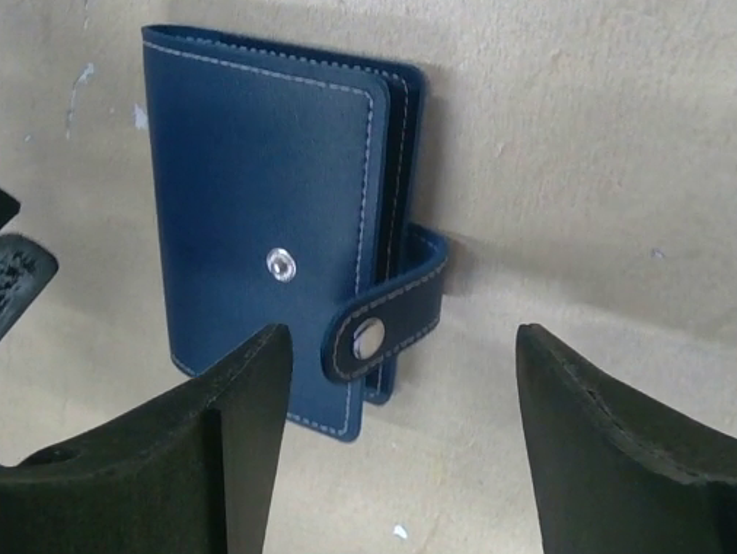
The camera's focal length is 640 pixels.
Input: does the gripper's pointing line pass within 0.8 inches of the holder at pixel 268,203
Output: No.
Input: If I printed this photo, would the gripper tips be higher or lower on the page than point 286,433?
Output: Higher.
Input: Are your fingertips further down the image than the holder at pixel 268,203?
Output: Yes.
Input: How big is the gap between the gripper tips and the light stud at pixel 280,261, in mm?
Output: ~41 millimetres.
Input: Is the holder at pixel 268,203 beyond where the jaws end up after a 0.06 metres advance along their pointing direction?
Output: No.
